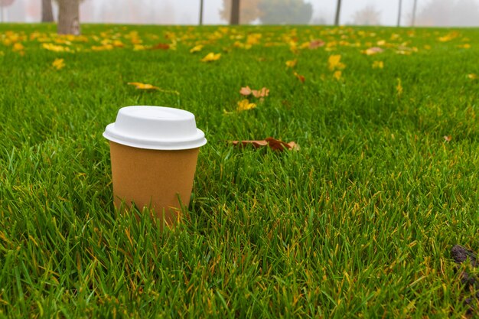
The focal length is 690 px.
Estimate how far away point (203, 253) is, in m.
0.599
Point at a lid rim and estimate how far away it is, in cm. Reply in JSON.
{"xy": [155, 142], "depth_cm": 58.7}
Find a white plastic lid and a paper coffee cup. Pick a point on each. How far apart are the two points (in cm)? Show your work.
White plastic lid: pixel (155, 128), depth ≈ 58.9 cm
Paper coffee cup: pixel (154, 158), depth ≈ 60.5 cm
Offset across the image ≈ 2.6 cm
Depth offset = 60.5 - 58.9 = 1.6 cm
Distance = sqrt(offset across the image^2 + depth offset^2) = sqrt(2.6^2 + 1.6^2) = 3.1 cm
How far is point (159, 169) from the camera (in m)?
0.613
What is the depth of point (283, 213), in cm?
66.8
